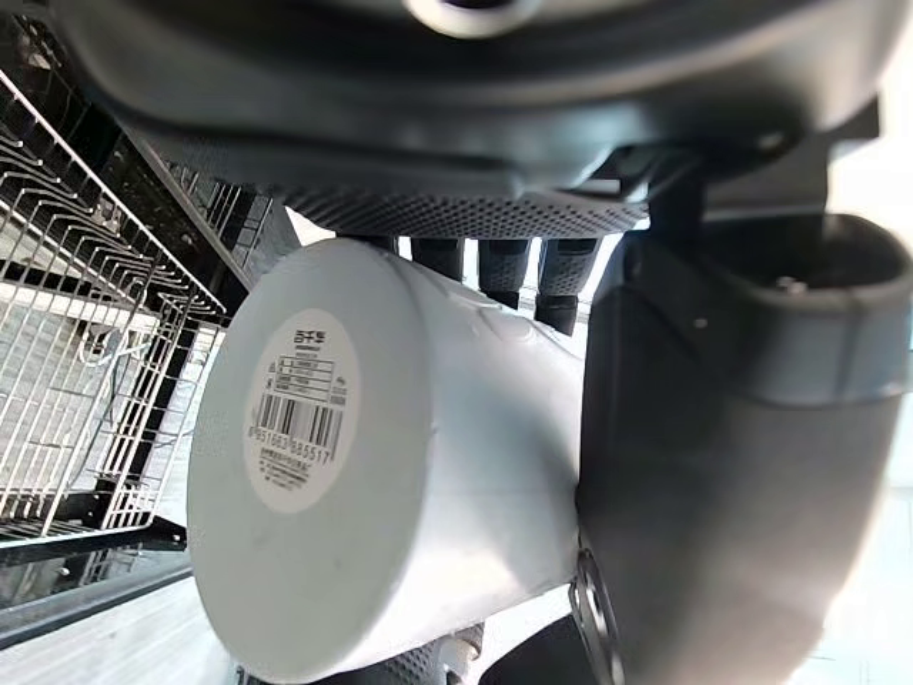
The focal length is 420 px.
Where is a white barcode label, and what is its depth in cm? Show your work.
Position in the image: (303, 400)
Edges: (291, 512), (312, 310)
Size in pixels = sqrt((312 - 291)**2 + (512 - 310)**2) = 203 px
True size ~ 3.2 cm
Depth = focal length * true size / size in pixels = 420 * 3.2 / 203 = 6.6 cm
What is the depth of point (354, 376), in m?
0.061
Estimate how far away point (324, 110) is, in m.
0.043
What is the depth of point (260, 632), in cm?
6.1
